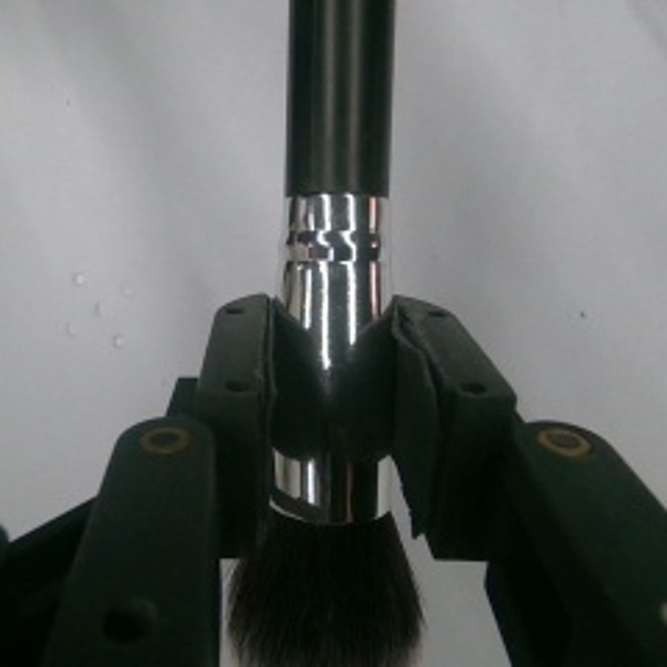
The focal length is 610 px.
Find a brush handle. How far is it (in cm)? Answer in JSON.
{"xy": [343, 29], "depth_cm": 7.9}
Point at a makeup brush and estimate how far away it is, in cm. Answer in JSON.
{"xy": [326, 610], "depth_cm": 8.3}
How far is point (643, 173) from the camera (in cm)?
16.8
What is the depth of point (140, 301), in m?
0.172
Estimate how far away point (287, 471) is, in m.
0.085
